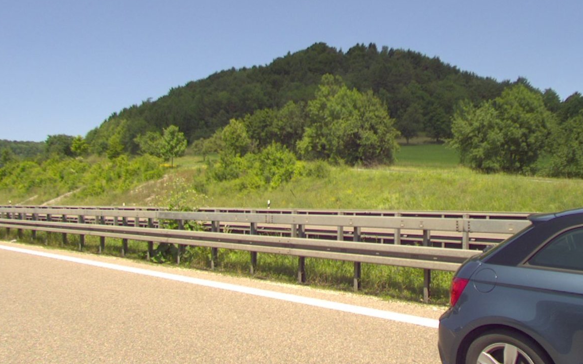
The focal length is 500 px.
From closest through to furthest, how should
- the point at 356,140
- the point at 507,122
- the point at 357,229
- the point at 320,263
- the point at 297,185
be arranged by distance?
the point at 357,229 → the point at 320,263 → the point at 297,185 → the point at 507,122 → the point at 356,140

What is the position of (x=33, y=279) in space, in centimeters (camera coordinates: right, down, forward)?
(-474, 175, 952)

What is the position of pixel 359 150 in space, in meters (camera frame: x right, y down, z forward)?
(8.41, -3.80, 61.67)

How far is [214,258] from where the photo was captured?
11.1m

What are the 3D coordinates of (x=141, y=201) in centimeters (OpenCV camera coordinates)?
(-1687, 217, 5804)

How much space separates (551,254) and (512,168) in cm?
5630

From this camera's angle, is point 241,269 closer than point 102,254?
Yes

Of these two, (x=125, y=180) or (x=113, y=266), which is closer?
(x=113, y=266)

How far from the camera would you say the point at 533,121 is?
55.5m

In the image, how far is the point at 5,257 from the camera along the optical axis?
44.7ft

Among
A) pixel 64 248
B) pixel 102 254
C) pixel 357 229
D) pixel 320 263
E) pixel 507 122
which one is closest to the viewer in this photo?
pixel 357 229

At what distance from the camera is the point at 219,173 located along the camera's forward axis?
54.9m

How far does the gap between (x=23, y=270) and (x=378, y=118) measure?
180 feet

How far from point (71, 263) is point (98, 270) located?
1574 mm

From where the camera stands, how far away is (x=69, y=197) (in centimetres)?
7367

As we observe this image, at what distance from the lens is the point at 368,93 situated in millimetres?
64373

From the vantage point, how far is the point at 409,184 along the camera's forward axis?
3631cm

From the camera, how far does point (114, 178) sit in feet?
239

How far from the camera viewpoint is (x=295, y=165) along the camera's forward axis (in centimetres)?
4863

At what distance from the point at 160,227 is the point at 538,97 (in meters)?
54.1

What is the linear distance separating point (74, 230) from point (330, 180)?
28535 mm

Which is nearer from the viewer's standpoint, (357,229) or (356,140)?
(357,229)

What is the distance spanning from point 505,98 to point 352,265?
54.6 meters
